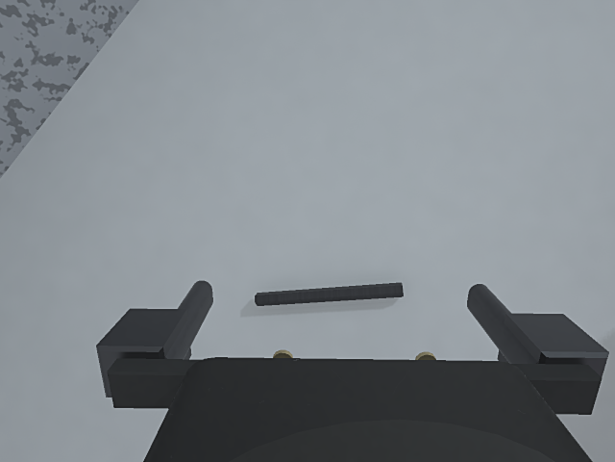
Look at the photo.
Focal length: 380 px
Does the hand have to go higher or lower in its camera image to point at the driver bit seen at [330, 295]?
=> down
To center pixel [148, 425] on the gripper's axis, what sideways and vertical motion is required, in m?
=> left by 0.106 meters, down by 0.111 meters
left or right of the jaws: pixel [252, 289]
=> left
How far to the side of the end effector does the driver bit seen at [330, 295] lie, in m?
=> left by 0.001 meters
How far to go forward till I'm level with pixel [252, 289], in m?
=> 0.079 meters
